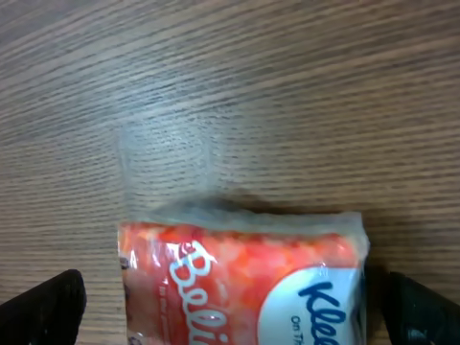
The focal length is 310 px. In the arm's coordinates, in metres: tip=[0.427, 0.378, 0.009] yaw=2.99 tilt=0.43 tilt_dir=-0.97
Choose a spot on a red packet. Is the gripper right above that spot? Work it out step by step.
Red packet: at (217, 259)
Spot straight below the gripper: (233, 285)
Gap right in the image ≈ 0.000 m
Gap up in the image ≈ 0.014 m
Image right, in the arm's axes = (cos(yaw), sin(yaw)) = (cos(2.99), sin(2.99)) = (-0.989, 0.151)
Image up, in the arm's axes = (-sin(yaw), cos(yaw)) = (-0.151, -0.989)
Move = gap right × image right + gap up × image up = 0.000 × (-0.989, 0.151) + 0.014 × (-0.151, -0.989) = (-0.002, -0.014) m
Target = tip + move = (0.427, 0.378) + (-0.002, -0.014) = (0.425, 0.364) m
Length of the move = √((-0.002)² + (-0.014)²) = 0.014 m
Lined up (within 0.02 m)? 0.014 < 0.02, so yes
